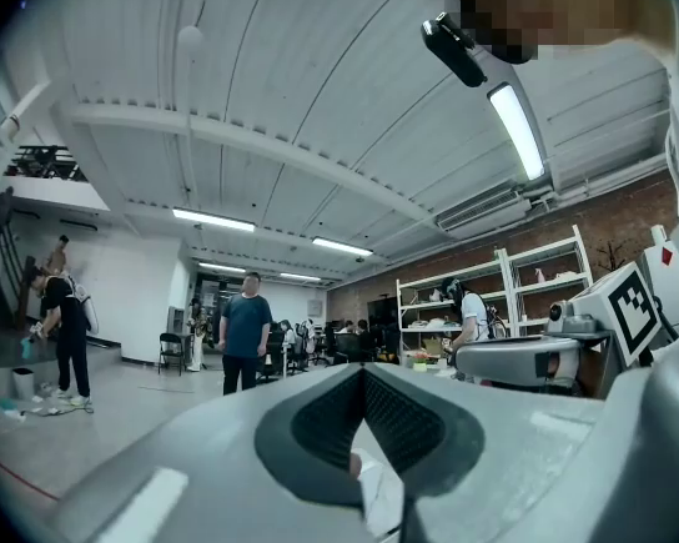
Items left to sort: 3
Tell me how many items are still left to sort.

3 items

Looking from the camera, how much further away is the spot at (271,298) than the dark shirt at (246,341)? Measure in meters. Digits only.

3.26

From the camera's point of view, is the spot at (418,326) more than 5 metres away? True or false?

False.

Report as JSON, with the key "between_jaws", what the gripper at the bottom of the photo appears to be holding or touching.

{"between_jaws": "something white and crumpled-looking, seen through the gap; unclear whether it is gripped"}

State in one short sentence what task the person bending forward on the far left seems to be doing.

They seem to be handling or tidying things near the floor, though the exact task isn't clear.

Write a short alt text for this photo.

Wide-angle gripper view of people in a busy workshop

